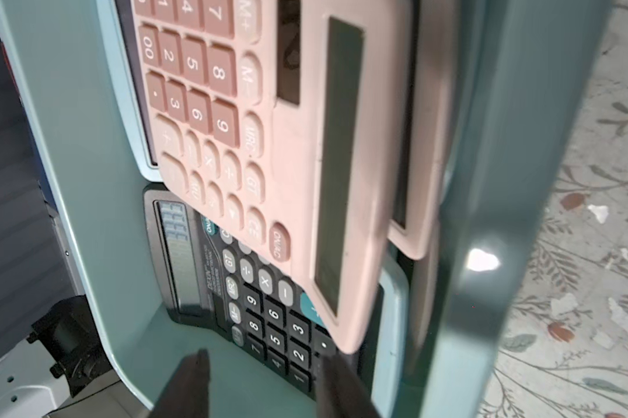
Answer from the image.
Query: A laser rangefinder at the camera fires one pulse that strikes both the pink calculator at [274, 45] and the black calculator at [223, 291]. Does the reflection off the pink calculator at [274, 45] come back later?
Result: no
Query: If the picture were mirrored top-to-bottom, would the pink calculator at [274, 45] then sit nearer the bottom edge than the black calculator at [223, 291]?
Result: yes
